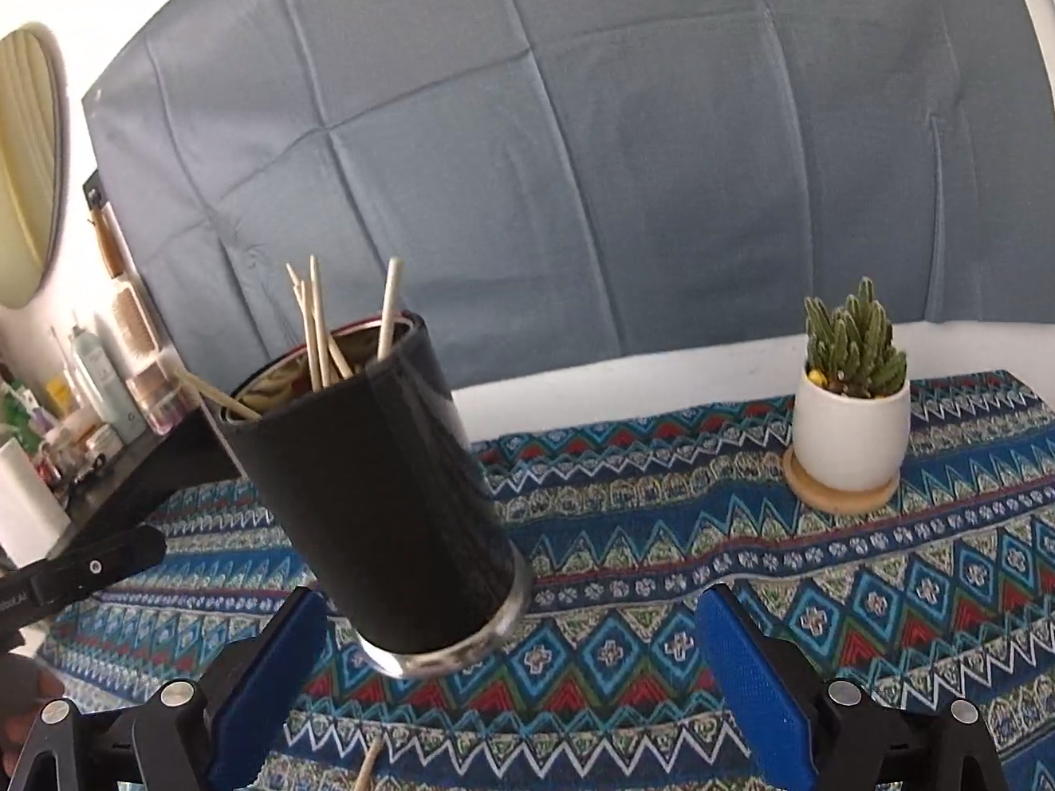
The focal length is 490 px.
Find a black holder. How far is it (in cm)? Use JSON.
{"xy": [370, 478], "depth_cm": 19.0}
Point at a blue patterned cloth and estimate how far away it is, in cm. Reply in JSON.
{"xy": [614, 507], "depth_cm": 31.5}
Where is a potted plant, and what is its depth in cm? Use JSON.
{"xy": [853, 389], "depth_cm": 21.9}
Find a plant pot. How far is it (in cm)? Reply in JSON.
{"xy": [853, 442], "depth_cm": 21.8}
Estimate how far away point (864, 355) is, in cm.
21.1
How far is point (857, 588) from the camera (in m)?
0.198
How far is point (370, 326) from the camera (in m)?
0.245
